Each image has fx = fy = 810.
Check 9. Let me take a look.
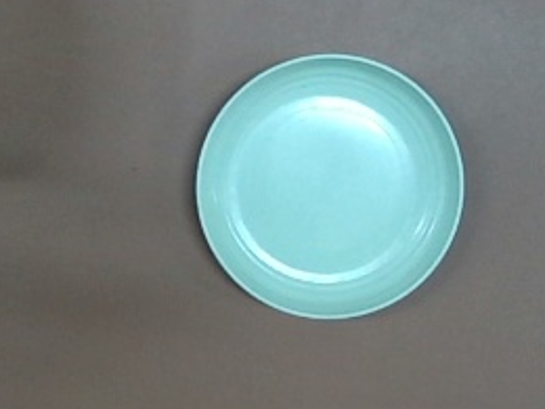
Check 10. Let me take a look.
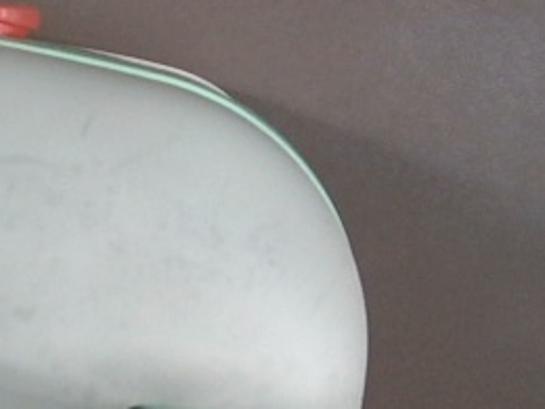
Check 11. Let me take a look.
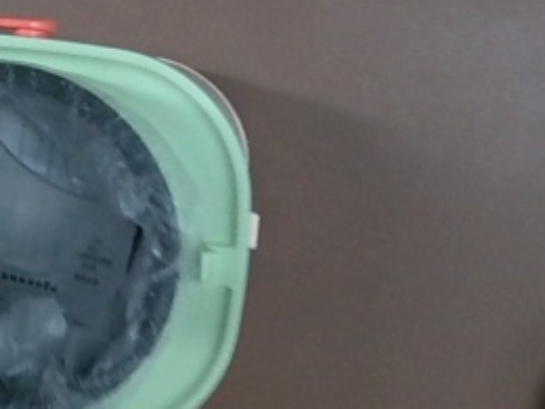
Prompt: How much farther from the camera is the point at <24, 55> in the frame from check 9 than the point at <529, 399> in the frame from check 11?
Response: 0.115 m

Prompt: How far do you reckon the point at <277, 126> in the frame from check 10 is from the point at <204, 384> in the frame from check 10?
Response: ~0.189 m

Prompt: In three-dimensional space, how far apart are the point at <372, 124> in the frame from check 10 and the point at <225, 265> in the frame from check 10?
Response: ~0.193 m

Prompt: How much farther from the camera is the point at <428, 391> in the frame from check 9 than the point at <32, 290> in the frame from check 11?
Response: 0.355 m

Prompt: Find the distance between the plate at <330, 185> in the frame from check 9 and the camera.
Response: ~0.620 m

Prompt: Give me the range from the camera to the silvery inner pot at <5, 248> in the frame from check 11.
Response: ~0.296 m

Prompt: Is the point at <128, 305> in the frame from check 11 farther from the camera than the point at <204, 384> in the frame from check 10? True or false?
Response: true

